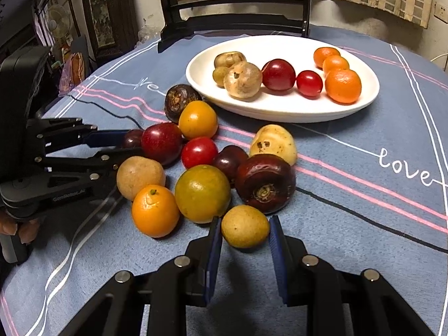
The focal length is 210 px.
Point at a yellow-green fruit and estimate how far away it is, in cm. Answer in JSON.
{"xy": [245, 227], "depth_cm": 10.8}
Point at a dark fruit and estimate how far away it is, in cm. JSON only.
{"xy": [265, 182], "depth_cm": 12.8}
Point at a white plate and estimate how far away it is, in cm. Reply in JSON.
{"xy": [320, 111], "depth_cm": 15.9}
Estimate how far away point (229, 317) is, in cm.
10.0
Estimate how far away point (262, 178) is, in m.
0.127
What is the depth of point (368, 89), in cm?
20.4
